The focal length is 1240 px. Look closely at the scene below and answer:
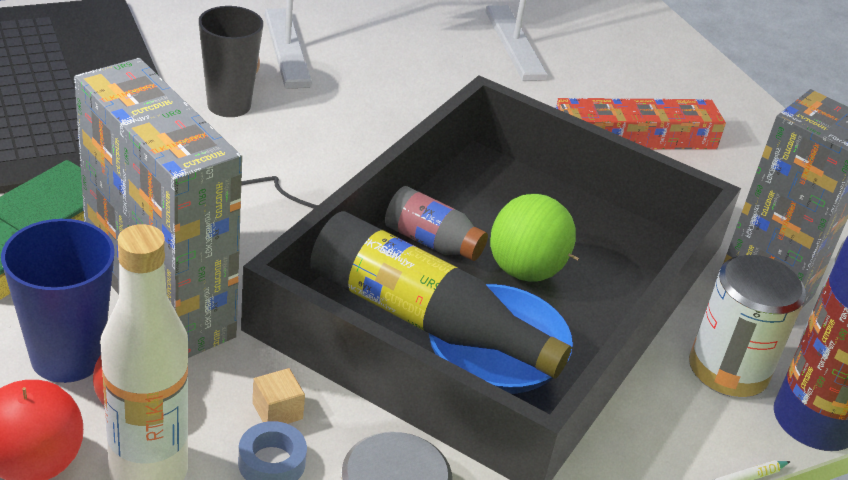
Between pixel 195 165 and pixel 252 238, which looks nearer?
pixel 195 165

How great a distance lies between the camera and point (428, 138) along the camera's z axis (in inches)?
48.62

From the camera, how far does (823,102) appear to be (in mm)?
1107

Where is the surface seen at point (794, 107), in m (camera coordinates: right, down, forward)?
(0.327, -0.117, 1.094)

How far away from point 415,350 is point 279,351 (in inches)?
5.75

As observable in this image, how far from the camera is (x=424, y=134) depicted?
4.008ft

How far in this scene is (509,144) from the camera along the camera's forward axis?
52.15 inches

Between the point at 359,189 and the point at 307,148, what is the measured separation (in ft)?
0.596

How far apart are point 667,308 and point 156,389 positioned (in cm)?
49.3

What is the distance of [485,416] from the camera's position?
3.186 ft

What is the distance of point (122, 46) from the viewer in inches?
54.83

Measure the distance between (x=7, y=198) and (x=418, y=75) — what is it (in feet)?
1.671

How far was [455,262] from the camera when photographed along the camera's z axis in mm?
1188

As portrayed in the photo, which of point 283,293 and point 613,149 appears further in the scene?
point 613,149

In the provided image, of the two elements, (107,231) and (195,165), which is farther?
(107,231)

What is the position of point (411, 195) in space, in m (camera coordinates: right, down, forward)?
(-0.012, -0.043, 1.189)

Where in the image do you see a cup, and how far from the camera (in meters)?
(60,312), 0.954 meters

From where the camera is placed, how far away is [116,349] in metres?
0.849
